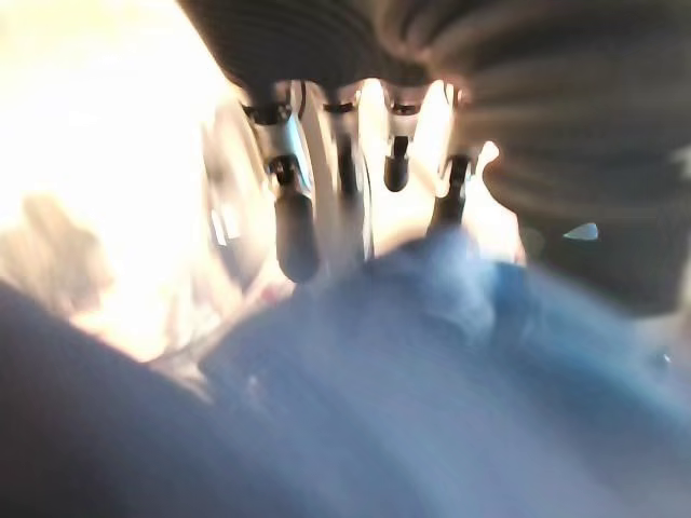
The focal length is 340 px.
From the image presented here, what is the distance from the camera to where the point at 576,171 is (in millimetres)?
61

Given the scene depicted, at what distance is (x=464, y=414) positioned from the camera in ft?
0.21

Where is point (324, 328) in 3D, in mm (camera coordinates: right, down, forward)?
(-6, 11, 73)

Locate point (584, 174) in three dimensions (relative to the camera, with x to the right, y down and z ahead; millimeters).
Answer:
(42, -19, 61)

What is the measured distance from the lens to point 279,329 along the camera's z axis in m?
0.07

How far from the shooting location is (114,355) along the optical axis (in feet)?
0.22

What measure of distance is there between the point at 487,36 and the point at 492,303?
5.3cm

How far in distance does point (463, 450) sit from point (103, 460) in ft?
0.20

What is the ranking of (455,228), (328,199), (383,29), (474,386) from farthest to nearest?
(328,199)
(455,228)
(474,386)
(383,29)

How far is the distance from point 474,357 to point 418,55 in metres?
0.06

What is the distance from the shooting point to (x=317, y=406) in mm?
63

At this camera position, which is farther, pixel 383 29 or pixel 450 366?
pixel 450 366

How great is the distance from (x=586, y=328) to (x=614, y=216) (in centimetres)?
2.5

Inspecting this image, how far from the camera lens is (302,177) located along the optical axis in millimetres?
107

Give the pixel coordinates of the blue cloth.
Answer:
[432,367]

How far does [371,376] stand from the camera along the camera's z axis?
0.220 ft

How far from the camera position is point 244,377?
65 millimetres

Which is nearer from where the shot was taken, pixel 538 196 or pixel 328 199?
pixel 538 196
